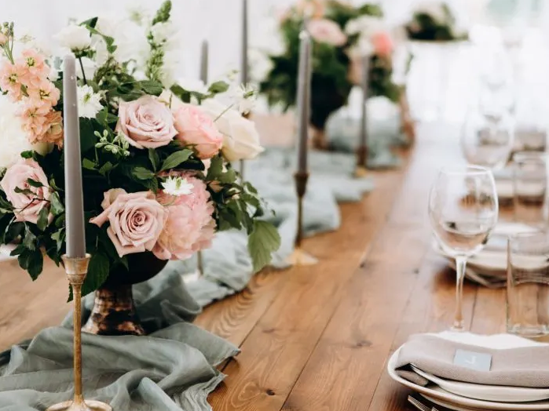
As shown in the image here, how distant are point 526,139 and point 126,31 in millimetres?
1569

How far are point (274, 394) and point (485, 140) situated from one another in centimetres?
115

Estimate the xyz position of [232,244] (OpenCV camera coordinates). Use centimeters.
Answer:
(-8, 8, 174)

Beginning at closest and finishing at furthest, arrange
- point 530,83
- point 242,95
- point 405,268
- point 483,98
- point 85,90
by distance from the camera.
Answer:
point 85,90
point 242,95
point 405,268
point 483,98
point 530,83

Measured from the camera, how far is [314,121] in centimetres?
286

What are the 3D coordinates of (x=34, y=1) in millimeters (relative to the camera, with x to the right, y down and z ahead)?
(-1069, -914, 3998)

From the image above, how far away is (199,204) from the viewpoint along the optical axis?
1.17m

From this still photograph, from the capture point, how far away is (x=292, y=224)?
1.90 meters

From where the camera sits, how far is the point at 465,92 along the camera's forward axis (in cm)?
574

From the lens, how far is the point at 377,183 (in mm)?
2462

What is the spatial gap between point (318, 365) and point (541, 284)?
368mm

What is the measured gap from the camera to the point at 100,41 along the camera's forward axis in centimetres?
121

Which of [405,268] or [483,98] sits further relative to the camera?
[483,98]

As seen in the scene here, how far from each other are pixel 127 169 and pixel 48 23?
10.7 ft

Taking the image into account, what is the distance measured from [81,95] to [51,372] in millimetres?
353

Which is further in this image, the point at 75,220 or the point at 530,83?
the point at 530,83

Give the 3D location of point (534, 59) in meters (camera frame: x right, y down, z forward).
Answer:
(1.54, -0.87, 5.46)

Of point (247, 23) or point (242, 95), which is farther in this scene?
point (247, 23)

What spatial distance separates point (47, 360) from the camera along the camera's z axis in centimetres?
119

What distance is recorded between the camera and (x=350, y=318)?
1423 mm

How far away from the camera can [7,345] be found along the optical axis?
1260 mm

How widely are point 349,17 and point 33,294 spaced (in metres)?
1.60

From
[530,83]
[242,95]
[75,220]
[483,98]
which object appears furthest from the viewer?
[530,83]
